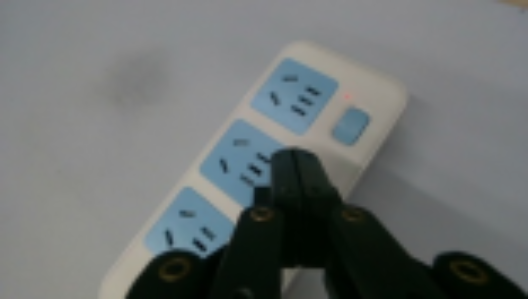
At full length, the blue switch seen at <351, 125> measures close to 18 mm.
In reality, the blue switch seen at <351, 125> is 11 mm wide.
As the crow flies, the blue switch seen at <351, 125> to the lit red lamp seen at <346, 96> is 15 mm.
